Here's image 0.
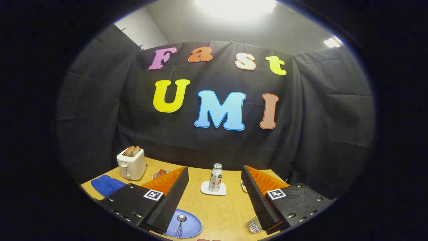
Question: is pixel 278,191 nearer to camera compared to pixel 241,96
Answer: Yes

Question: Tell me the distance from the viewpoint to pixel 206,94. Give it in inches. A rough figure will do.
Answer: 31 inches.

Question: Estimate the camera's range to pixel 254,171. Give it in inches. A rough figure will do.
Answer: Maybe 5 inches.

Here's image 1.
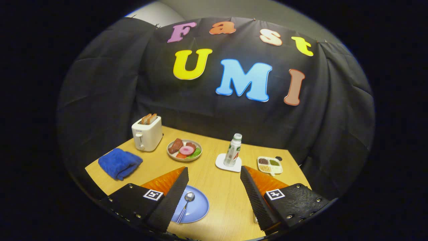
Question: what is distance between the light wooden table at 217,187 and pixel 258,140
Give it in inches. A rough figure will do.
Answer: Around 21 inches, point to point.

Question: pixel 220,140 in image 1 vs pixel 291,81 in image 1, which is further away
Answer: Pixel 220,140 in image 1 is further away.

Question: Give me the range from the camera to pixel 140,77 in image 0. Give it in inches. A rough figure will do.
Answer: Depth: 31 inches.

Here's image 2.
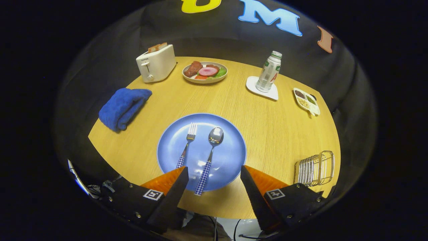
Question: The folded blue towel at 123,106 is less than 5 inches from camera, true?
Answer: No

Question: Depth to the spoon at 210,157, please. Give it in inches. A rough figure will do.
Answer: Somewhere near 10 inches.

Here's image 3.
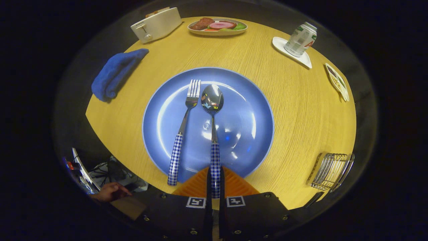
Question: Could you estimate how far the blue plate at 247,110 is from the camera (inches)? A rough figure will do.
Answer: It's about 7 inches away.

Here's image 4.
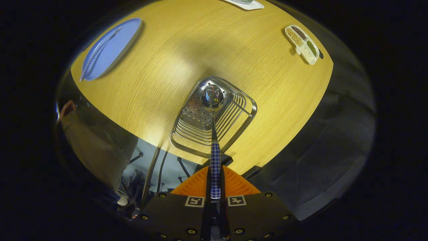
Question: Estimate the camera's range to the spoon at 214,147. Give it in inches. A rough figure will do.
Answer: Its depth is about 6 inches.

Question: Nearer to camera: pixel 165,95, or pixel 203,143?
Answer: Pixel 165,95 is closer to the camera.

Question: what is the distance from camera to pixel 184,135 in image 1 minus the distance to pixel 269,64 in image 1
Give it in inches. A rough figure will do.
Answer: 11 inches behind.

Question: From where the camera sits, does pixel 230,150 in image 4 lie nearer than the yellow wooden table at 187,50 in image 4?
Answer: No

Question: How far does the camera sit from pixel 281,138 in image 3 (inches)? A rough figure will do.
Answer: Roughly 7 inches.

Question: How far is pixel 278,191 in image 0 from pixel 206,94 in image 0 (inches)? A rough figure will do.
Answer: Roughly 31 inches in a straight line.

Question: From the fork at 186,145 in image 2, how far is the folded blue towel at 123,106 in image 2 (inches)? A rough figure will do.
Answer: About 11 inches.

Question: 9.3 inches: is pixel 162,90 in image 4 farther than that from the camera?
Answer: No

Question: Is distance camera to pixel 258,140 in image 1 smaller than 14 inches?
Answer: No

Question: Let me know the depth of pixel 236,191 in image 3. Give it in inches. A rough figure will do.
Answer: Roughly 3 inches from the viewpoint.

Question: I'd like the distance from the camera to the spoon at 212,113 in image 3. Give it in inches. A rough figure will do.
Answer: Its depth is about 7 inches.

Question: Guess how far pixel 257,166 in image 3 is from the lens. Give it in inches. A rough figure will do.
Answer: 6 inches, roughly.

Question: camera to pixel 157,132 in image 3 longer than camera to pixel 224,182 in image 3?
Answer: Yes

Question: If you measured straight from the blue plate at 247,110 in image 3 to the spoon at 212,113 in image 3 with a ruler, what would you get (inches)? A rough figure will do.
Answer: Just about 2 inches.

